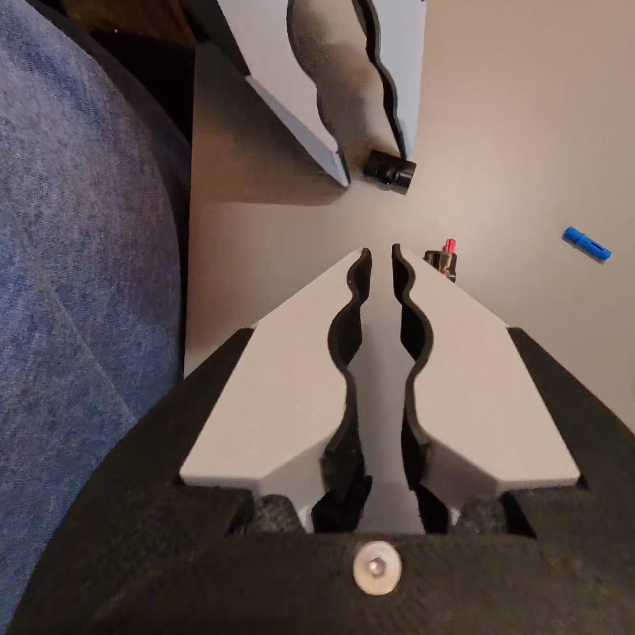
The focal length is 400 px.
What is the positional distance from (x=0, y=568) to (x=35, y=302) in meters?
0.070

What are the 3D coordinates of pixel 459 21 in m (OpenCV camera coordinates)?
(0.083, -0.170, 0.210)

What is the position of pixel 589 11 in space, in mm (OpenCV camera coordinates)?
(162, -181, 203)

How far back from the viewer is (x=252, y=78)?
155 mm

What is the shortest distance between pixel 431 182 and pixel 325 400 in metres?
0.155

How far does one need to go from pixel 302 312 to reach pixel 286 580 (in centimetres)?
5.9

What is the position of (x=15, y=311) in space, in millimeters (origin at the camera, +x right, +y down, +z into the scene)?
(-81, -2, 129)

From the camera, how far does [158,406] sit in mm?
82

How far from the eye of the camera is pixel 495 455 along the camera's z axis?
2.54 inches

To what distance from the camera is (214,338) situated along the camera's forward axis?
0.633ft

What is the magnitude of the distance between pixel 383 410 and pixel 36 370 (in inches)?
4.80

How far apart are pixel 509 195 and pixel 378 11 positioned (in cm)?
10.4

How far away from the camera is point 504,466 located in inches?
2.46

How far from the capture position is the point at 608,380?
169mm

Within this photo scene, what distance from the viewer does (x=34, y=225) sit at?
13.8cm

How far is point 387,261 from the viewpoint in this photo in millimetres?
191

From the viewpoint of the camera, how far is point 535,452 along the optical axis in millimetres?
64
